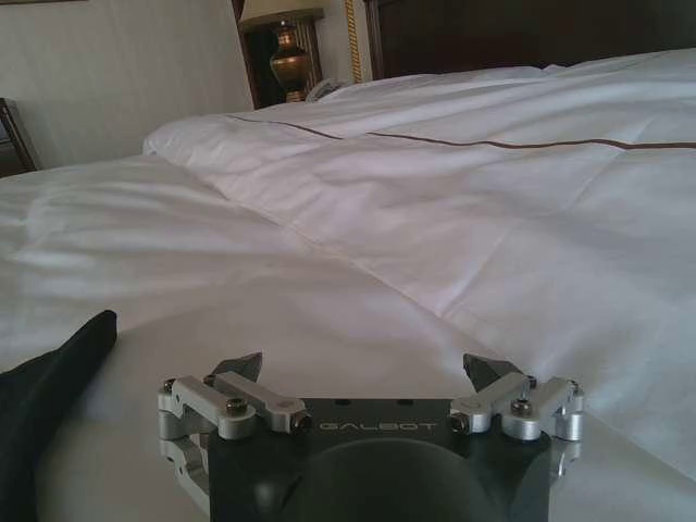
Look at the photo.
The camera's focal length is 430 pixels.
**how much deeper in the frame is the surface at (582, 25) than the surface at (163, 256)
Use metres. Round it.**
~0.71 m

**how much deeper in the frame is the surface at (232, 179) than the surface at (22, 462)
Use metres. Round it.**
~0.46 m

**how much deeper in the frame is the surface at (127, 151) than the surface at (261, 259)
Use metres. Round it.**
~2.69 m

**Can you measure the surface at (22, 462) to the surface at (163, 256) in metres? Round it.**
~0.28 m

**Report the depth value at the surface at (197, 138). Use metres. Round it.**
~0.94 m

**What is the direct line distance between the surface at (582, 25) and the surface at (127, 151) in metres? Round it.**
~2.93 m

**Quick check: how far is the surface at (261, 259) from the surface at (197, 138) in metres? Round it.**
~0.68 m

